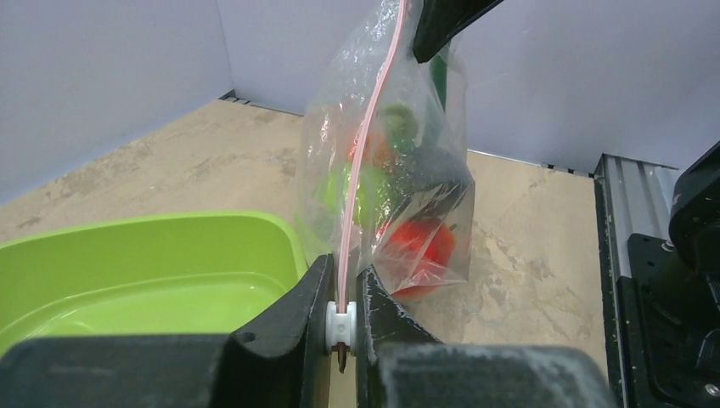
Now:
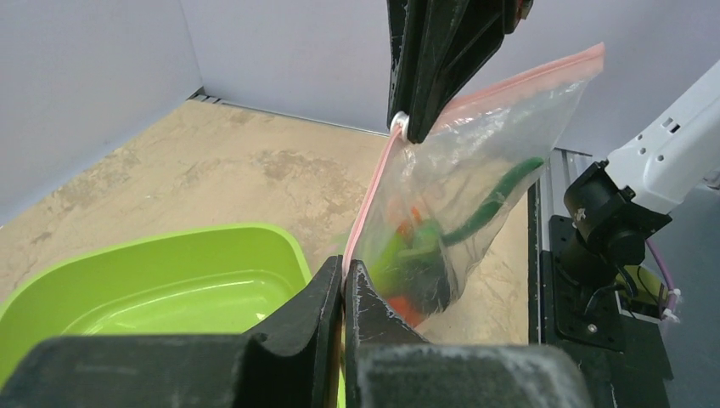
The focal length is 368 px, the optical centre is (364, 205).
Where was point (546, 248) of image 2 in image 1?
[626, 274]
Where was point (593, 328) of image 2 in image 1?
[713, 390]
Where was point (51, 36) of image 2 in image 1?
[74, 15]
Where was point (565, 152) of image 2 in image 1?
[641, 164]
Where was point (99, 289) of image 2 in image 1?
[61, 278]
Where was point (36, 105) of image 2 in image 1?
[50, 85]
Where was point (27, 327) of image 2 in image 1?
out of view
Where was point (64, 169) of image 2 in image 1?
[74, 156]
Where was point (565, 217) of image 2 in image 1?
[650, 236]
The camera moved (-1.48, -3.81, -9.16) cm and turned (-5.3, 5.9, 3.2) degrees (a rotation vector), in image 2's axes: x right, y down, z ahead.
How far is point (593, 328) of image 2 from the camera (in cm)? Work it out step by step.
Match in image 1: (713, 390)
Lens distortion: small
Corrected for the turn = (713, 390) rotated by (5.3, -5.9, -3.2) degrees = (644, 320)
Parallax in x = 644 − 593 = 51 px
Pixels from centre = 644 − 364 = 280 px
Depth = (focal length × move right − pixels from centre × move ahead) ÷ parallax = (368 × (-1.48) − 280 × (-9.16)) ÷ 51 = (-544.64 − (-2564.8)) ÷ 51 = 2020.16 ÷ 51 = 39.6 cm
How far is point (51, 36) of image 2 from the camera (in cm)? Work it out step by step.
Match in image 1: (74, 15)
Lens distortion: small
Corrected for the turn = (74, 15) rotated by (5.3, -5.9, -3.2) degrees = (-26, -32)
Parallax in x = -26 − 51 = -77 px
Pixels from centre = -26 − 364 = -390 px
Depth = (focal length × move right − pixels from centre × move ahead) ÷ parallax = (368 × (-1.48) − (-390) × (-9.16)) ÷ (-77) = (-544.64 − 3572.4) ÷ (-77) = -4117.04 ÷ (-77) = 53.5 cm
